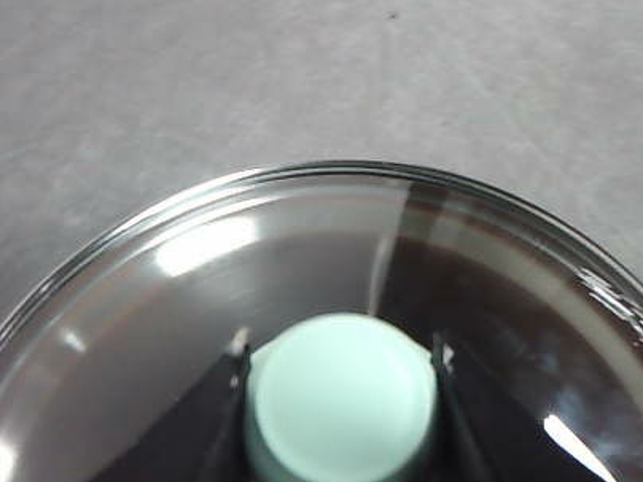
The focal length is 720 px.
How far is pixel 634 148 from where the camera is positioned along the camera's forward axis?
367 millimetres

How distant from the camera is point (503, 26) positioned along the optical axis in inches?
16.50

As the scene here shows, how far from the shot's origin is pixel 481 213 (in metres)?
0.179

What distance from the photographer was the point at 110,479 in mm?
83

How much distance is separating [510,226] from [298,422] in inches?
3.62

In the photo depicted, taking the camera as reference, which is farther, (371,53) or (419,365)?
(371,53)

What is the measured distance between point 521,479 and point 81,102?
1.192 ft

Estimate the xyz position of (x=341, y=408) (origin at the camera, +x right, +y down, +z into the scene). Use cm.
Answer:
(0.3, 2.4, 10.7)

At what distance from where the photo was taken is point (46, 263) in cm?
33.9

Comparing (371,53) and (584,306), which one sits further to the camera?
(371,53)

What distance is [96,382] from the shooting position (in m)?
0.168

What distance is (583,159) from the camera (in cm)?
36.5

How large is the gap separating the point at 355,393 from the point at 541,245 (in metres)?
0.084

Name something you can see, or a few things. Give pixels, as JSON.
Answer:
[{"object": "glass lid", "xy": [331, 365]}]

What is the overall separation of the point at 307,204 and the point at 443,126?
0.213 meters

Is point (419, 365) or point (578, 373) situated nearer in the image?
point (419, 365)

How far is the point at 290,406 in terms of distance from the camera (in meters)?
0.107

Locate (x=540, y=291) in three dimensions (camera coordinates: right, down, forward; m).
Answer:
(0.052, 0.012, 0.173)
